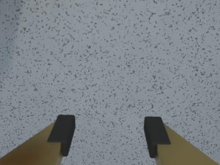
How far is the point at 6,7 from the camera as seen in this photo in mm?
197

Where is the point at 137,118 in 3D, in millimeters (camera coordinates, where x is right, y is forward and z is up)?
(28, 233, -38)

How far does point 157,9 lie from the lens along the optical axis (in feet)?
0.631

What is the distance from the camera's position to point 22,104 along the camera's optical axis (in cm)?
23.2

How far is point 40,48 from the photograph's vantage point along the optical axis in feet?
0.685

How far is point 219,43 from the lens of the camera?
20.1 cm

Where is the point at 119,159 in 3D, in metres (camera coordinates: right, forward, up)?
(0.011, 0.254, -0.086)

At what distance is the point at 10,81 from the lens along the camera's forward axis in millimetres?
223

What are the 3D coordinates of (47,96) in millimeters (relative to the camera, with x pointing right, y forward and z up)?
(-62, 227, -13)

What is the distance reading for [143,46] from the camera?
0.204m

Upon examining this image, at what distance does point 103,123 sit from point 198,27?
12.8 cm

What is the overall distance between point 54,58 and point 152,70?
3.59 inches

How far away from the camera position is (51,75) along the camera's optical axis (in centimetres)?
21.9

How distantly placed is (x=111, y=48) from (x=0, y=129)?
147 millimetres

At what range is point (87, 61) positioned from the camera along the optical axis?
21.2cm
